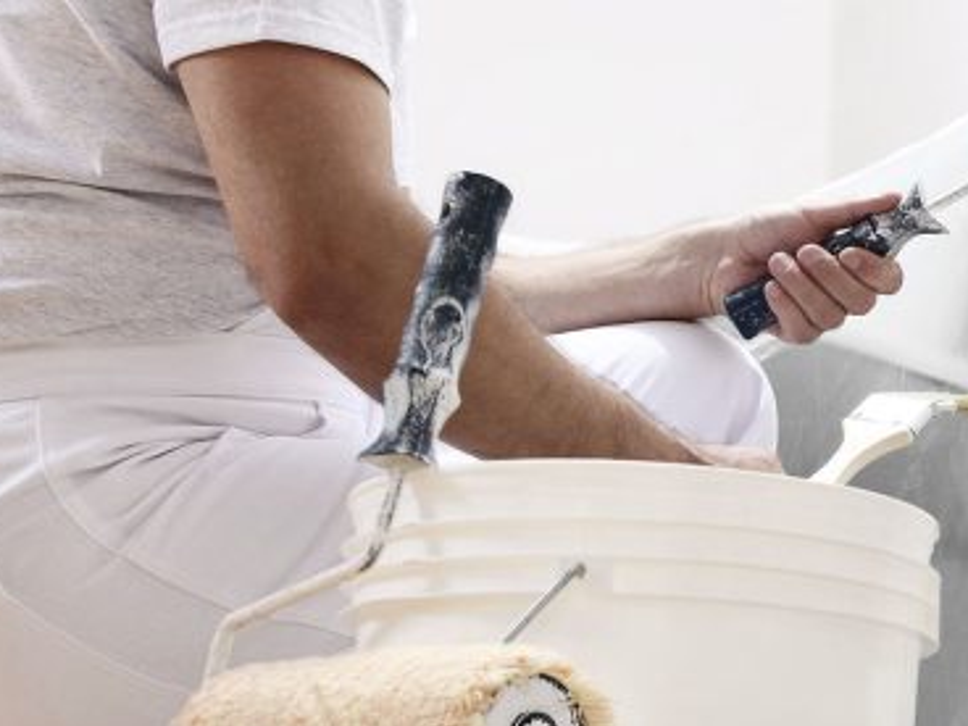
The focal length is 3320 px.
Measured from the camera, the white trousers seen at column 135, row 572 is 2.024 meters away.
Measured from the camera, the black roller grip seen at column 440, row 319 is 1.702 meters away.
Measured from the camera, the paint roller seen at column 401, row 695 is 1.603 meters away.
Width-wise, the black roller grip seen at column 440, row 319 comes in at 0.034 meters.
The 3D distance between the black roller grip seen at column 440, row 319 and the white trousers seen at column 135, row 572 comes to 0.417 meters.
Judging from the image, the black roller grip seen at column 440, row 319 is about 0.155 meters long.
